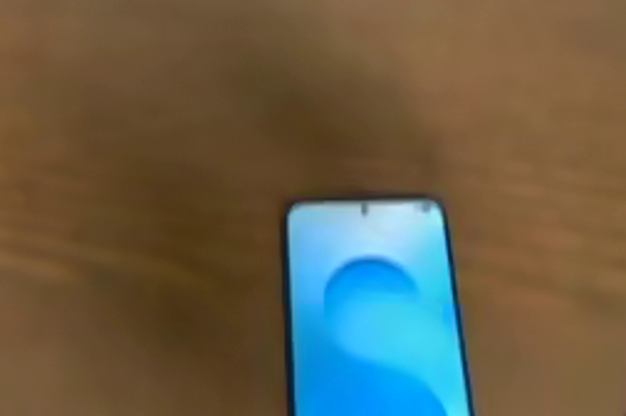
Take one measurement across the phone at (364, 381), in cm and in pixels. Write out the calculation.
Real size ≈ 7.3 cm
Edges: (291, 385), (466, 377)
Apparent size = √((466 - 291)² + (385 - 377)²) = 175 px
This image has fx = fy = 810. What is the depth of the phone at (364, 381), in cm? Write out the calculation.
Depth = focal length × real size / apparent size = 810 × 7.3 / 175 = 33.8 cm
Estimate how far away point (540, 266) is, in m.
0.368
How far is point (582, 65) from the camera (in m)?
0.420
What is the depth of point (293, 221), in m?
0.368
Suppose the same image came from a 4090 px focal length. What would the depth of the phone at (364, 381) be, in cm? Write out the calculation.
Depth = focal length × real size / apparent size = 4090 × 7.3 / 175 = 170.6 cm
